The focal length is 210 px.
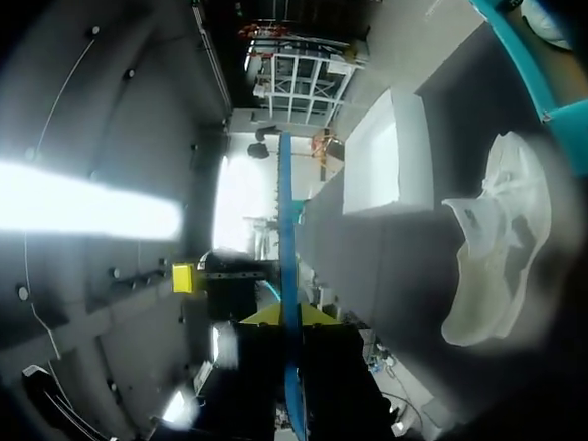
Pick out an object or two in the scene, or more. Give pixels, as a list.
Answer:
- insole [287, 273]
- shoe [497, 254]

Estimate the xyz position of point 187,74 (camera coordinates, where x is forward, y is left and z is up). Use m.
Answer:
(2.766, 1.889, 2.604)

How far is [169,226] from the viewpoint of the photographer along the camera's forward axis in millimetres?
3648

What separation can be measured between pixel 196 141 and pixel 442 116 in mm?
5101

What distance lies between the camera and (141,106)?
7.054 feet

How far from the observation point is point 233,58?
3682mm

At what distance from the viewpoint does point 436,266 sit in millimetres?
359

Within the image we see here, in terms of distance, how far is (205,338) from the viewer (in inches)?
171.66

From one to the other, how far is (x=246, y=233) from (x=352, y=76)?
11.026 ft

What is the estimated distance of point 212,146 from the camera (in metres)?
4.626

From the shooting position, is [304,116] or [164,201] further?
[304,116]

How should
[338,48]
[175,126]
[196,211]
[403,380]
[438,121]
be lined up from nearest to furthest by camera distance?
[438,121] → [403,380] → [338,48] → [175,126] → [196,211]

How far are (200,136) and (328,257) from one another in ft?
15.492

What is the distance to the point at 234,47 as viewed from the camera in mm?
3202

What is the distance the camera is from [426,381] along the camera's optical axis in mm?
285

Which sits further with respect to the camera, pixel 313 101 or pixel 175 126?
pixel 313 101

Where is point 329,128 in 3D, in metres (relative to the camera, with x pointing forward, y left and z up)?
(4.641, -0.829, 2.187)

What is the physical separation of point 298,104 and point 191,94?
2407 mm
